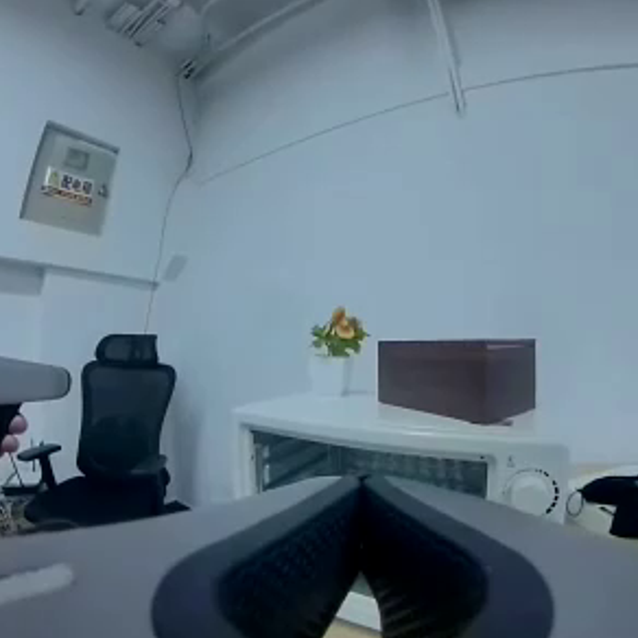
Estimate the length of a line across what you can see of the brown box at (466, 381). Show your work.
Real size ≈ 22.0 cm
Endpoints: (379, 381), (534, 381)
Size in the image = 534 - 379 = 155 px
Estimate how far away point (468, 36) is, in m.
1.165
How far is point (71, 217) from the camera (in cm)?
134.3
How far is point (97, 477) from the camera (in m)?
1.214
